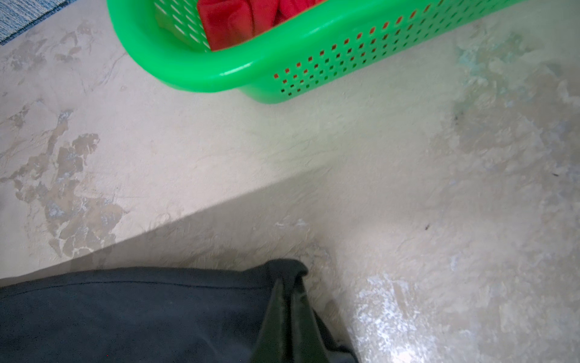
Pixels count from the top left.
Operator: What's the z-distance of the surface at (393, 104) from the camera?
Robot: Roughly 16.2 centimeters.
Operator: I want to know how far the surface at (126, 276) is from the camera.
Robot: Roughly 18.1 centimeters.
Operator: Depth of the surface at (428, 223) from the viewer?
Robot: Roughly 14.7 centimeters.
Operator: depth of the surface at (211, 294)
Robot: Roughly 16.5 centimeters.
Operator: How far is the surface at (221, 235) from where the picture was taken?
Robot: Roughly 17.8 centimeters.
Operator: distance from camera to the surface at (457, 96)?
Robot: Roughly 15.3 centimeters.
Operator: What distance separates the surface at (381, 63) from the surface at (126, 276)?
Robot: Roughly 28.0 centimeters.
